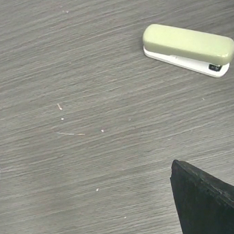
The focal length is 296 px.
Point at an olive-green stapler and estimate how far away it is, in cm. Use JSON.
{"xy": [189, 49], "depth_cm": 33.1}
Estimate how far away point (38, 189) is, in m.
0.370
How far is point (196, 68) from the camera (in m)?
0.362
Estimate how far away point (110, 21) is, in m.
0.411
